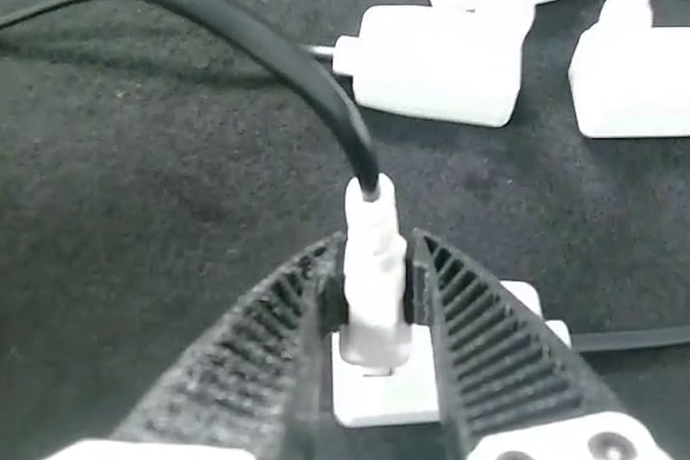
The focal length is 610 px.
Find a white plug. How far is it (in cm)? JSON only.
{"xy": [371, 287], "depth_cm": 11.4}
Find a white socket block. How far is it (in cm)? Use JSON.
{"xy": [390, 394], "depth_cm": 14.1}
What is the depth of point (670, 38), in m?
0.179
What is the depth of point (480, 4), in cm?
21.0
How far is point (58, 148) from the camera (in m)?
0.182
